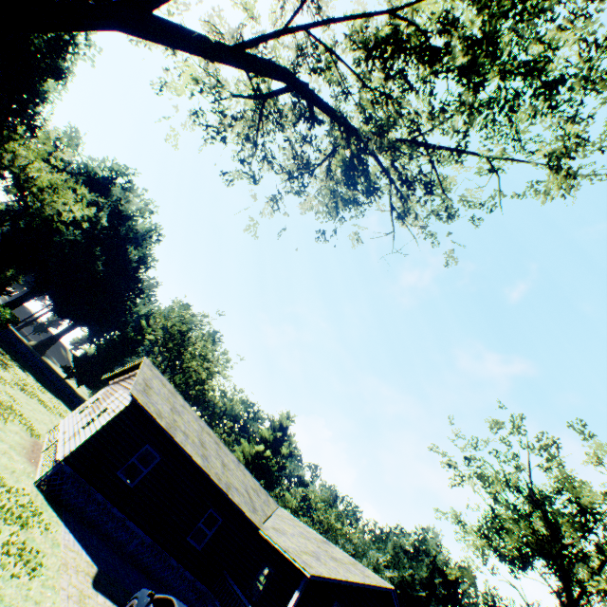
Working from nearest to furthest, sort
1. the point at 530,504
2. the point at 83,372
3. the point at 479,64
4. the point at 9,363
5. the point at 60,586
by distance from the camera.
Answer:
the point at 479,64
the point at 60,586
the point at 530,504
the point at 9,363
the point at 83,372

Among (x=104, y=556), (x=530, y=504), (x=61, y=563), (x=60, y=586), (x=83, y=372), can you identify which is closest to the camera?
(x=60, y=586)

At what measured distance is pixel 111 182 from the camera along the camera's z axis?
65250 mm

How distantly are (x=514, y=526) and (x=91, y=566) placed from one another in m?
25.2

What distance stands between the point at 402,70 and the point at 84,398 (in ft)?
320

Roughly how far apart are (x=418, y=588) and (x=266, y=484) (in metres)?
30.7

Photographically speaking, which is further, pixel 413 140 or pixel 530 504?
pixel 530 504

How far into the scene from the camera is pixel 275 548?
704 inches

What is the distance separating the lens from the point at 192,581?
1505 cm

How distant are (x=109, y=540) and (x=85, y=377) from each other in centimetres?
6793

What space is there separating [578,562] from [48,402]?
4290 centimetres

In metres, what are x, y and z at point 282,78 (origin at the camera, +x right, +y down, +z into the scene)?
(-0.63, -6.63, 8.94)

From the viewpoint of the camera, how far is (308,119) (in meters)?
11.8

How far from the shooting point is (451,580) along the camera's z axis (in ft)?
157

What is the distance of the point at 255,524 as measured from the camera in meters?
16.0

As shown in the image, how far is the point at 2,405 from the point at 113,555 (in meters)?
10.7

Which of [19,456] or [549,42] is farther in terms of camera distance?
[19,456]

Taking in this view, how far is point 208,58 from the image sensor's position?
7355mm

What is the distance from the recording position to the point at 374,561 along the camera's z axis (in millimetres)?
50438

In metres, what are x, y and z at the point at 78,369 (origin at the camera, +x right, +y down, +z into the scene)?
(-50.24, 14.70, 67.69)

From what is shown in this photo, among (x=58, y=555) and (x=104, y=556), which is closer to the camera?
(x=58, y=555)

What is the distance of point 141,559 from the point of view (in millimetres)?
15336

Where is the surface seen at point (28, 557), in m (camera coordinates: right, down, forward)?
(-7.36, 6.80, 8.13)
